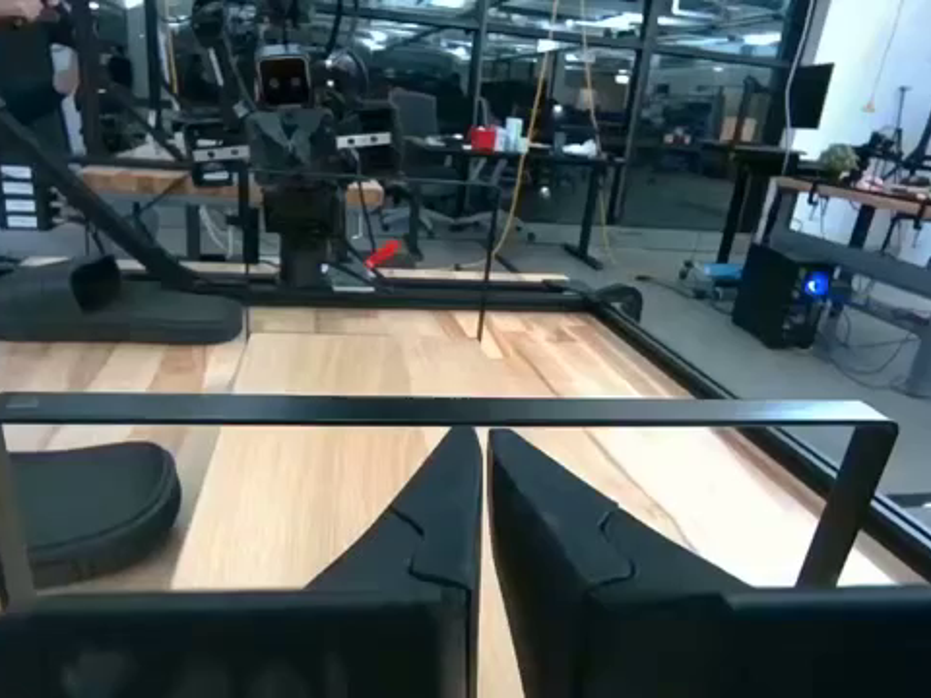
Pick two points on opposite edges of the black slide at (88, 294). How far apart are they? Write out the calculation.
Actual span ≈ 8.1 cm
Opposite edges: (87, 340), (89, 258)
Span in pixels = sqrt((89 - 87)^2 + (340 - 258)^2) = 82 px
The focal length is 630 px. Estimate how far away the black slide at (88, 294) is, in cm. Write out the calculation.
Distance from the camera = focal length * actual span / span in pixels = 630 * 8.1 / 82 = 62.2 cm
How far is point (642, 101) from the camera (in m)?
4.82
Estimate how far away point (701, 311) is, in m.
4.07
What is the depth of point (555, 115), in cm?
482.3
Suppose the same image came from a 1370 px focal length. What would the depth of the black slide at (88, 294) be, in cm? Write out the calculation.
Distance from the camera = focal length * actual span / span in pixels = 1370 * 8.1 / 82 = 135.3 cm
